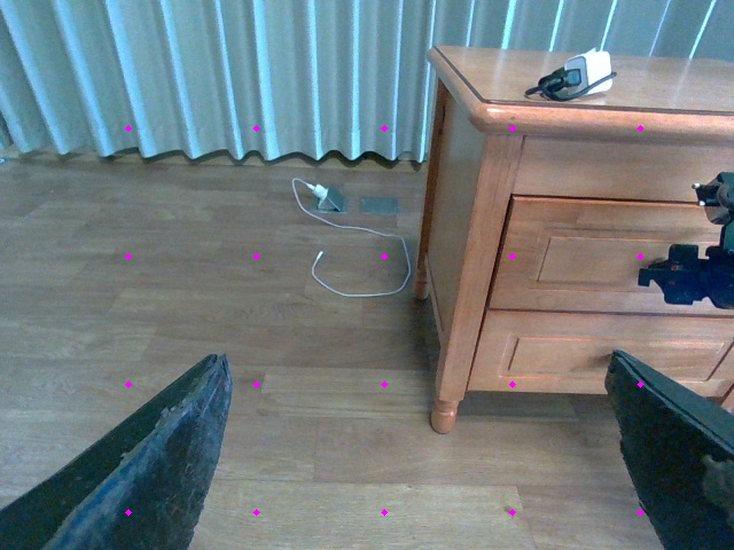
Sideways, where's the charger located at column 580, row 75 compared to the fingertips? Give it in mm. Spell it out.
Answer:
Right: one hundred ninety-two millimetres.
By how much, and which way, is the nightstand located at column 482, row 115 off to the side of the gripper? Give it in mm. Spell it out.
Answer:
Right: ninety-eight millimetres.
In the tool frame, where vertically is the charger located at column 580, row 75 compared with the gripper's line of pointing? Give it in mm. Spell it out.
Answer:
Up: twenty-five millimetres.
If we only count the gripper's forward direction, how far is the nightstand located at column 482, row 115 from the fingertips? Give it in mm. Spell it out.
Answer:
Three hundred sixty-two millimetres.
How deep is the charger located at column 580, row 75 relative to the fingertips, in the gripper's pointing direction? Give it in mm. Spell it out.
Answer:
Three hundred eighty-eight millimetres.
